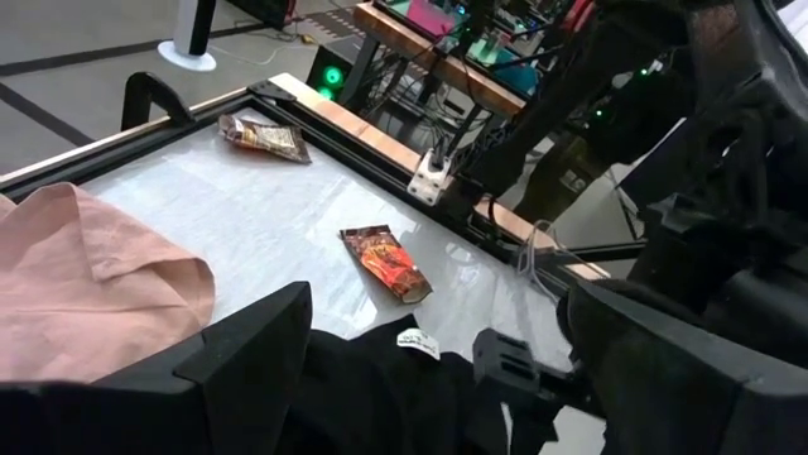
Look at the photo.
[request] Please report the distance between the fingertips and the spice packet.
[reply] 412 millimeters
